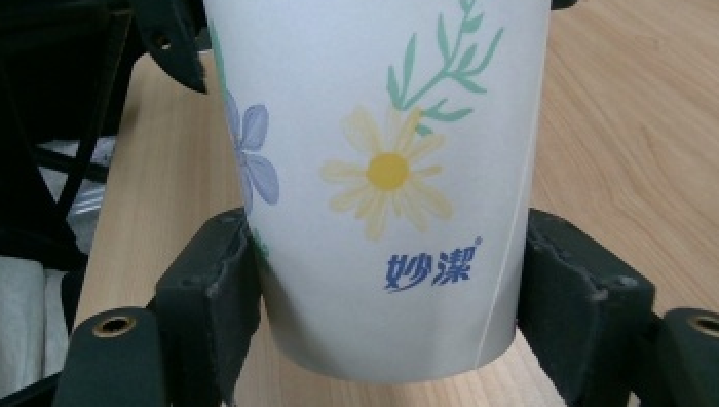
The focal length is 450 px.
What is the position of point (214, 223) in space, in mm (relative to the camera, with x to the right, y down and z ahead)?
(-30, 4, 90)

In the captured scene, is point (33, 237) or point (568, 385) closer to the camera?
point (568, 385)

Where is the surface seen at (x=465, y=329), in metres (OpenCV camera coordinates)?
(0.019, 0.023, 0.082)

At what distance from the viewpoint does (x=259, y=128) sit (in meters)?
0.071

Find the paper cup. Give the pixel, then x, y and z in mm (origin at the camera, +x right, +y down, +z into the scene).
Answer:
[379,155], at (3, -7, 68)

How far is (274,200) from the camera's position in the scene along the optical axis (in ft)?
0.248

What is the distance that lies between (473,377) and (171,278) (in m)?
0.161

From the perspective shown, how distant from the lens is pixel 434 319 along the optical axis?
3.11 inches

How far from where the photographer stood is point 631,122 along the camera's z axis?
0.922 ft

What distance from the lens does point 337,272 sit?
76mm

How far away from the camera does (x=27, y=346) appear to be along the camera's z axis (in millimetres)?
262

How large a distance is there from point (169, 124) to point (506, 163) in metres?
0.342

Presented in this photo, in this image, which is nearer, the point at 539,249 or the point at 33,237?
the point at 539,249

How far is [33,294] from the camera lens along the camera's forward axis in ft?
0.980

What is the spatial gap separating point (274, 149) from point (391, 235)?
0.023 meters

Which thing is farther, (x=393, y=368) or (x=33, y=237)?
(x=33, y=237)

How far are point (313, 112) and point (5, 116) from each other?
0.416 m

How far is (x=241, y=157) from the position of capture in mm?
78
